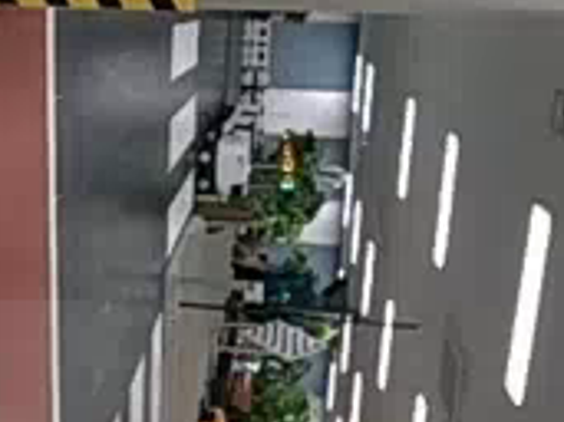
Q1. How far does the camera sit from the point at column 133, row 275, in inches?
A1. About 222.5 in.

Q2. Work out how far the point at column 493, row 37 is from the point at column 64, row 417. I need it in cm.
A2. About 422.8 cm.

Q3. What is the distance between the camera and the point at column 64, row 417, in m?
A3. About 3.965 m.

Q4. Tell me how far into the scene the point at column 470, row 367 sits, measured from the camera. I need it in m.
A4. About 6.029 m.

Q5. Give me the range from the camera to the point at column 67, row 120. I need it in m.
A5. About 3.659 m.

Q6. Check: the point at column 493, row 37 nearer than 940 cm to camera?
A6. Yes.

